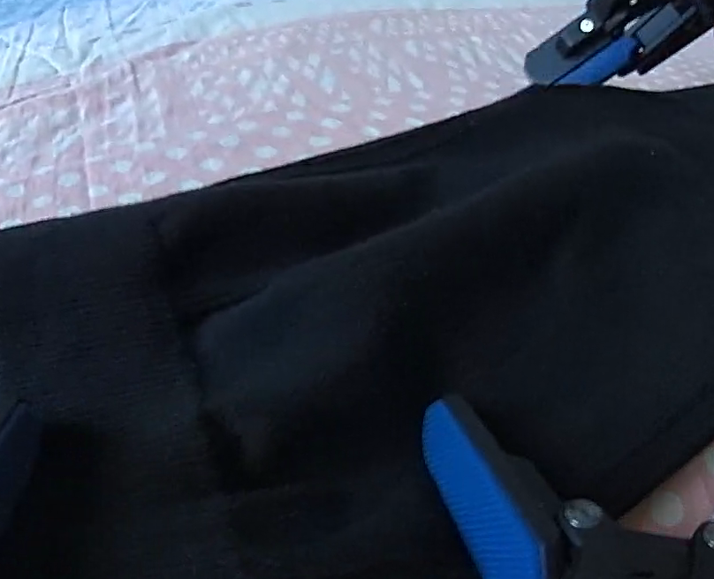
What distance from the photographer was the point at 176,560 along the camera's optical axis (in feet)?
0.279

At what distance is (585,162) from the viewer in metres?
0.161

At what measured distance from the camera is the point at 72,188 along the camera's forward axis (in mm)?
197

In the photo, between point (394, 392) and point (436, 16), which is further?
point (436, 16)

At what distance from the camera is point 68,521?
0.087 metres

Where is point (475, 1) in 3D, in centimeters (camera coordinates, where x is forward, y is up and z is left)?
(46.0, 26.9, -12.8)

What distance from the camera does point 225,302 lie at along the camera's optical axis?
133mm

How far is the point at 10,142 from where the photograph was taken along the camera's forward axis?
0.230 m

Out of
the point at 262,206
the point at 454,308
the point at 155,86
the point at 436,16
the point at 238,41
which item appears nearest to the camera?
the point at 454,308

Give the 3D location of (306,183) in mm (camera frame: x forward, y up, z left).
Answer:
(161, 32, 15)

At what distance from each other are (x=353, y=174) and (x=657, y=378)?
0.109m

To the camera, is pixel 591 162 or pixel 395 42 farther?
pixel 395 42

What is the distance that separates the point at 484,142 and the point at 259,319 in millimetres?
121

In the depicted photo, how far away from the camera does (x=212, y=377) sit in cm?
11.4

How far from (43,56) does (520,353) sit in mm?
396

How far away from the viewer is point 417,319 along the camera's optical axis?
0.412ft

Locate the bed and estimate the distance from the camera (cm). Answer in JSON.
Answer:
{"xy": [154, 80], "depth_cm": 28.8}

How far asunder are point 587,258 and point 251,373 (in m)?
0.100
